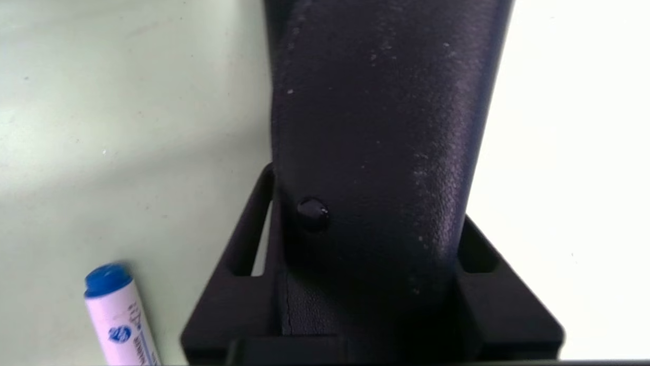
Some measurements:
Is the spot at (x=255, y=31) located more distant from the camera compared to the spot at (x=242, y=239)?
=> yes
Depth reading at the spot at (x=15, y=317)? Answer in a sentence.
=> The camera is 5.3 in from the spot at (x=15, y=317).
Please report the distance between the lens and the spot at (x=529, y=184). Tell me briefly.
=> Roughly 5.3 in from the viewpoint.
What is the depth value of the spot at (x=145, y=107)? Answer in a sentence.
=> The camera is 4.9 in from the spot at (x=145, y=107).
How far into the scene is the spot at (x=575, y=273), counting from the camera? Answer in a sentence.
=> It's about 5.6 in away.
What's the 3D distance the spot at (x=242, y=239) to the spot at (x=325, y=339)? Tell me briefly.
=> Looks like 1.7 in.
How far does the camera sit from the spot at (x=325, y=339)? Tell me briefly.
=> 2.9 in from the camera.
